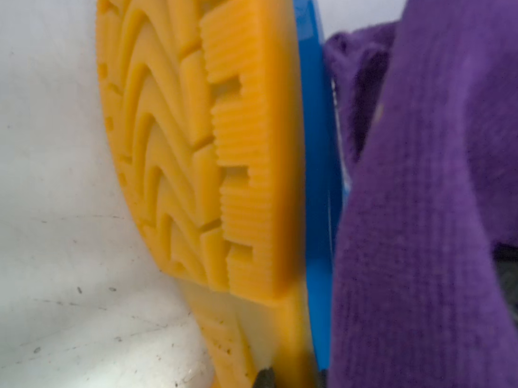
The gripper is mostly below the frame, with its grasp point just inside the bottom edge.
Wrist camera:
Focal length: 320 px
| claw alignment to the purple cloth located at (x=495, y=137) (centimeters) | right: 3.8 and up: 7.2 |
